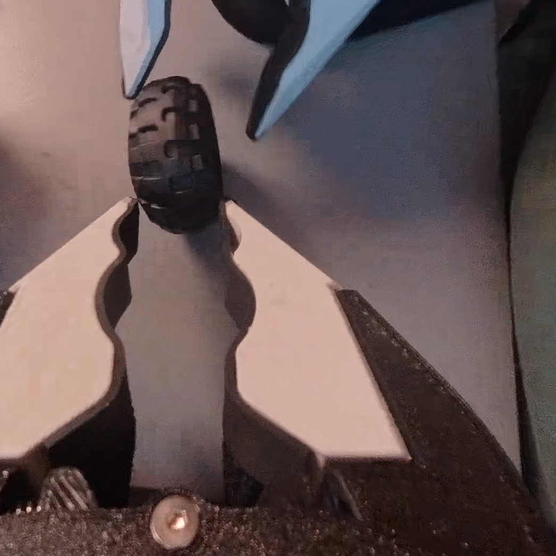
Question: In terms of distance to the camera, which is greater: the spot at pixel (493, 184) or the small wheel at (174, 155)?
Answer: the spot at pixel (493, 184)

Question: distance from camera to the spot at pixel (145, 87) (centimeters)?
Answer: 13.4 centimeters

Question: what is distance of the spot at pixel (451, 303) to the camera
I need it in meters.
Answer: 0.203 meters

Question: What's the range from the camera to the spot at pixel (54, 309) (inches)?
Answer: 3.3 inches

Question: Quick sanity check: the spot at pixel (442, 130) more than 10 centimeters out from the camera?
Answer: yes

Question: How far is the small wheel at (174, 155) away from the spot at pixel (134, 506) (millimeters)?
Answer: 127 millimeters

